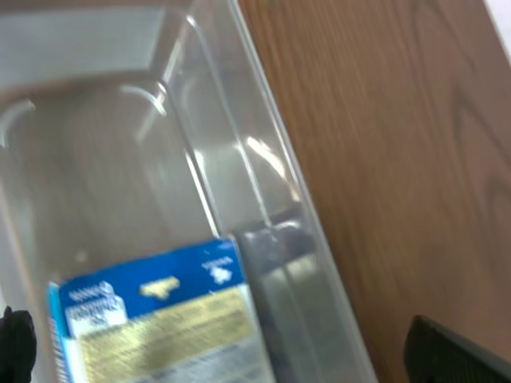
### Is less or more of the container located at [95, 129] found on the photo's left half than on its right half? Answer in JSON.
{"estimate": "more"}

### Would lifting the blue packet located at [159, 341] straight up in the picture leave it on the left side of the image? Answer in JSON.
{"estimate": "yes"}

